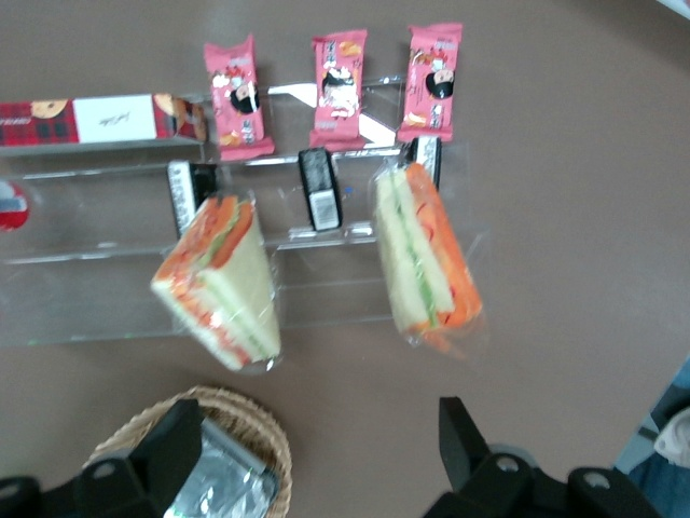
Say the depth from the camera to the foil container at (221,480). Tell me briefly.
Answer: Maybe 47.4 centimetres.
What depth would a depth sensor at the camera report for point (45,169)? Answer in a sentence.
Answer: That's 49.8 centimetres.
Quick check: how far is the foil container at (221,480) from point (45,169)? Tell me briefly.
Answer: 42.5 centimetres or so.
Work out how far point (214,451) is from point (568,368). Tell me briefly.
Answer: ~45.4 centimetres
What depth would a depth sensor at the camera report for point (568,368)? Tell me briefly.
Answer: Approximately 53.9 centimetres.
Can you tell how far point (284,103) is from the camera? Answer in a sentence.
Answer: Point (284,103) sits about 49.0 centimetres away.
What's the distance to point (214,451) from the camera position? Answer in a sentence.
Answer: It's roughly 47.6 centimetres from the lens.
